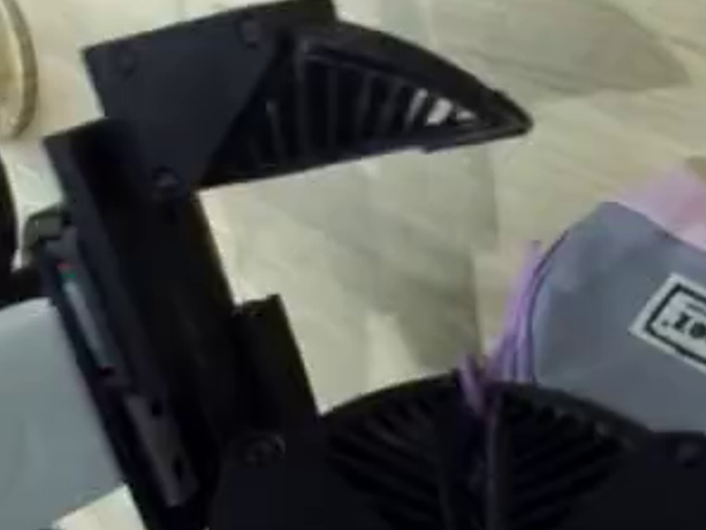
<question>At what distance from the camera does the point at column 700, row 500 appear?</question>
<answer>124 millimeters</answer>
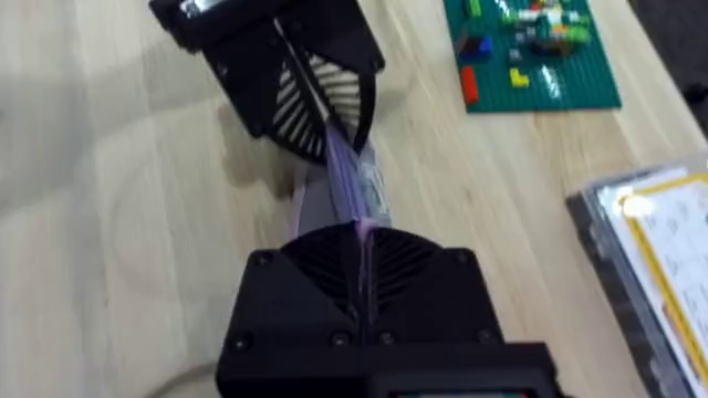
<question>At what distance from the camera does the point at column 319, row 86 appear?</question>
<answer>236 millimeters</answer>
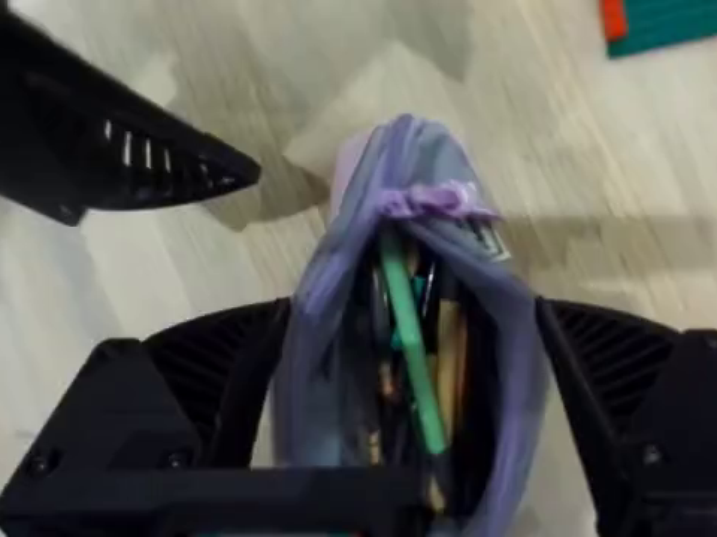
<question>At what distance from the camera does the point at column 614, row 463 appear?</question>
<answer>129 millimeters</answer>
